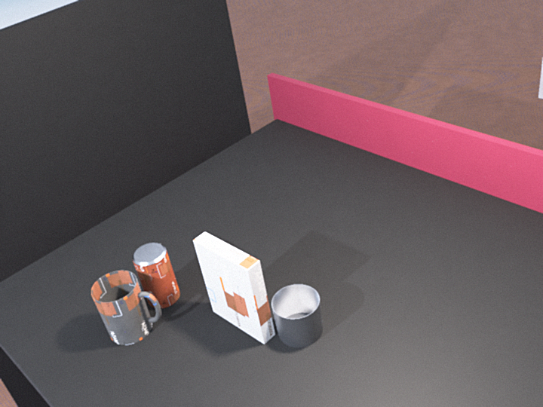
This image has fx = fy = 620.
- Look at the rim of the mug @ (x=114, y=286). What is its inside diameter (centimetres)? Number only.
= 8.3
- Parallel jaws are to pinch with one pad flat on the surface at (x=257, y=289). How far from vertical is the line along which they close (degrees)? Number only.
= 90
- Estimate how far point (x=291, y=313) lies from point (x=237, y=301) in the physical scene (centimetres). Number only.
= 11.6
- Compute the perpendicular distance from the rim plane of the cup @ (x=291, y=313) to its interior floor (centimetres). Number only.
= 7.0
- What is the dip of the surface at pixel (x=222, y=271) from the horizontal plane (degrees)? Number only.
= 90
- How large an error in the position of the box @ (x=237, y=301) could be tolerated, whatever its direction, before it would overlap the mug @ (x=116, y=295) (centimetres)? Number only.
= 9.2
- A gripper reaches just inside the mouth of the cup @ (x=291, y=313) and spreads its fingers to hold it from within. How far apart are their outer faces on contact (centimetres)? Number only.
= 8.3
